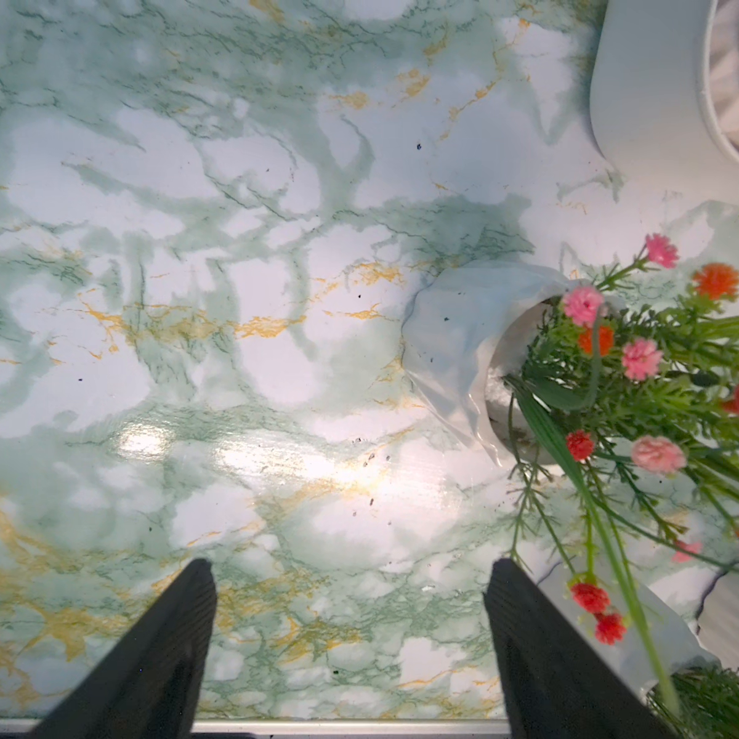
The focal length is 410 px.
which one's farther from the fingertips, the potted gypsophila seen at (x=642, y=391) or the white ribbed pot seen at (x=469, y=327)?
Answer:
The white ribbed pot.
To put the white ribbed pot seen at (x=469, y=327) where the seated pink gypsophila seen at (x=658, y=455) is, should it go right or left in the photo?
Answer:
Right.
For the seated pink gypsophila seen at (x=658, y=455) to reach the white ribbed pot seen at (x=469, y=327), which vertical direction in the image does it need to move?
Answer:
Up.
